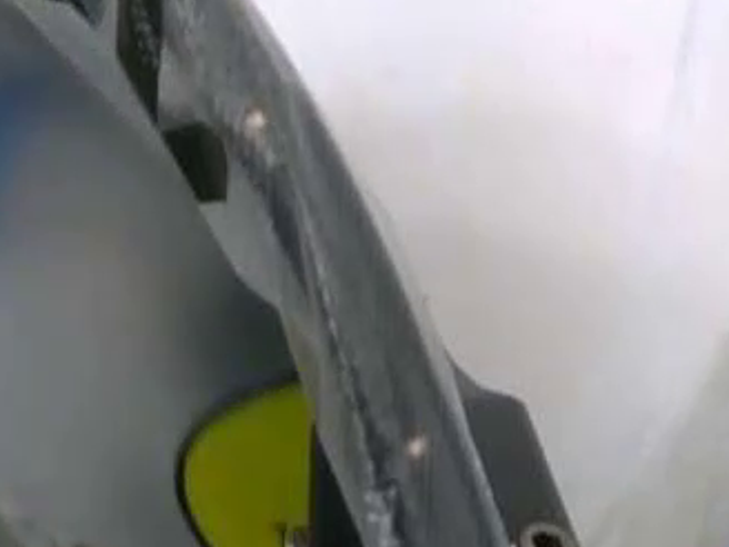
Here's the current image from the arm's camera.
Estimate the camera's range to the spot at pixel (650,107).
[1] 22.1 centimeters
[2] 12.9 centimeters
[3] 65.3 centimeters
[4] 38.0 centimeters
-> 4
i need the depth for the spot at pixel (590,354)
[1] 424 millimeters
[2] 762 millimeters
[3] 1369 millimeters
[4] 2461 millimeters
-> 1
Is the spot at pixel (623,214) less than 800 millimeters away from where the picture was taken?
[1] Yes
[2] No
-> 1
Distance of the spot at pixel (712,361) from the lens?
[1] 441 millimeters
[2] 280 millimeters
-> 1
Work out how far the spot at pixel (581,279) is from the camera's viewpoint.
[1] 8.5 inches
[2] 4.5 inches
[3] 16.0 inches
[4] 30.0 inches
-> 3
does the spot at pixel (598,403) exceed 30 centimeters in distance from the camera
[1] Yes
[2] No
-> 1
